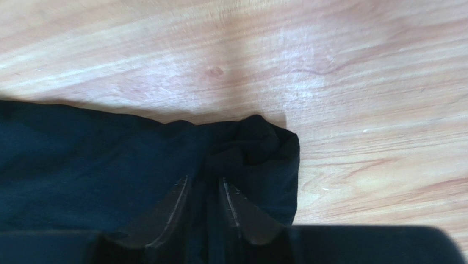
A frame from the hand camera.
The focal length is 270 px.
The gap from the gripper tips to the black cloth at (50,167) is around 10.8 cm.
